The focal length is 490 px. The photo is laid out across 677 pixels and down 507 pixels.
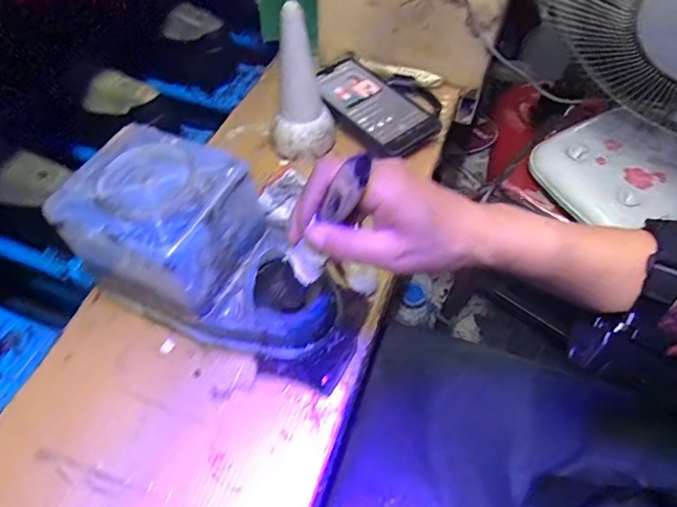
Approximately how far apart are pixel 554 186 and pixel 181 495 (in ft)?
1.971

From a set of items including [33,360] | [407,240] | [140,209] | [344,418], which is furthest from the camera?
[33,360]

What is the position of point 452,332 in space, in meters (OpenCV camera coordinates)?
(0.127, 0.088, 0.541)

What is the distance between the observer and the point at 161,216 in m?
0.318

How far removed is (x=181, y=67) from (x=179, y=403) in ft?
1.925

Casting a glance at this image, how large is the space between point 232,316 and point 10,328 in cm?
22.9

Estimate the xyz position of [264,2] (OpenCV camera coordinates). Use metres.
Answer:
(-0.089, -0.301, 0.583)

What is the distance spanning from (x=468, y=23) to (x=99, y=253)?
0.422 m

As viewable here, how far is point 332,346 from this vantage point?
0.372 metres

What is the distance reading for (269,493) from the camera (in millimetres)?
329

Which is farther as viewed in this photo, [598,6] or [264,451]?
[598,6]

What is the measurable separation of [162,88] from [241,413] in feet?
1.511

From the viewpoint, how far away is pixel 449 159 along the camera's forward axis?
0.983m

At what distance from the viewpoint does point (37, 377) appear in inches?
14.84

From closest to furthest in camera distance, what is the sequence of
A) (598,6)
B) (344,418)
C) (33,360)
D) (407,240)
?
(407,240)
(344,418)
(33,360)
(598,6)

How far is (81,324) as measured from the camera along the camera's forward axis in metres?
0.397

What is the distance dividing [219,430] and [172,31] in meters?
0.466

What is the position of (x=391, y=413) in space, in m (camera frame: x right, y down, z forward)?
(0.059, 0.177, 0.536)

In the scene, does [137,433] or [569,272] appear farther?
[137,433]

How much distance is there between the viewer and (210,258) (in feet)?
1.112

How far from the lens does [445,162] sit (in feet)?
3.220

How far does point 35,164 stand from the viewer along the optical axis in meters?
0.426

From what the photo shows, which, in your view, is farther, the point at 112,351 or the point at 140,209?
the point at 112,351
